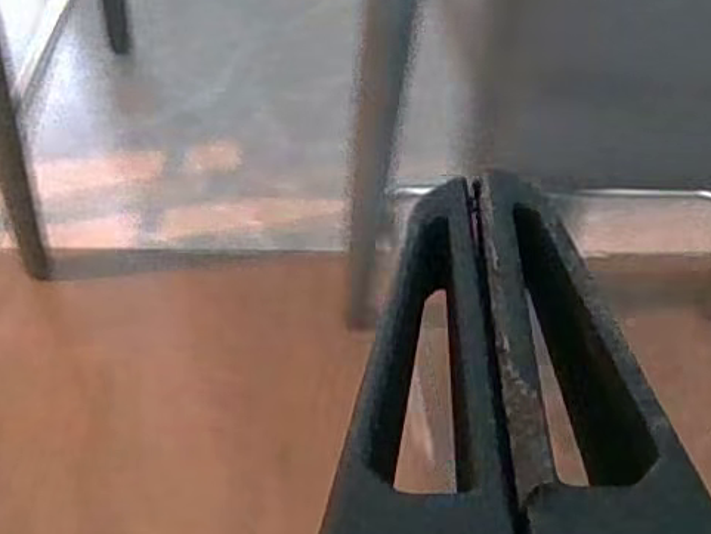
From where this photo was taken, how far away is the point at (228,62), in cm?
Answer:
Depth: 129 centimeters.
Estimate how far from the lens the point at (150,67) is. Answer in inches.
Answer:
Close to 50 inches.
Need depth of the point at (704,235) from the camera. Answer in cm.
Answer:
About 110 centimeters.
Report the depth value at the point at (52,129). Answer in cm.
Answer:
Roughly 118 centimeters from the viewpoint.
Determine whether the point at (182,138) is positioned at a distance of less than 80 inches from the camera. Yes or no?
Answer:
Yes
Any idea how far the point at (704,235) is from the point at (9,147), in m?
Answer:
That's roughly 0.77 meters.
